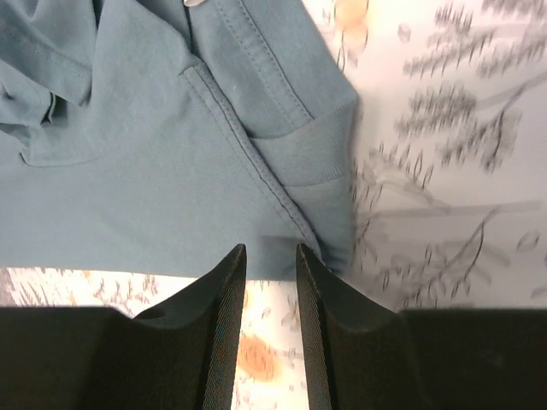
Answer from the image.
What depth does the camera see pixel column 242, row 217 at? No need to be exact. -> 168 mm
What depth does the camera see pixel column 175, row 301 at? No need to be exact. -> 84 mm
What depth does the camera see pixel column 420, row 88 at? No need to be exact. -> 111 mm
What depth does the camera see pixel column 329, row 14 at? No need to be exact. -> 122 mm
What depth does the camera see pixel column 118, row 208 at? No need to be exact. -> 234 mm
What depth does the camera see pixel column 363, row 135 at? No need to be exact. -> 126 mm
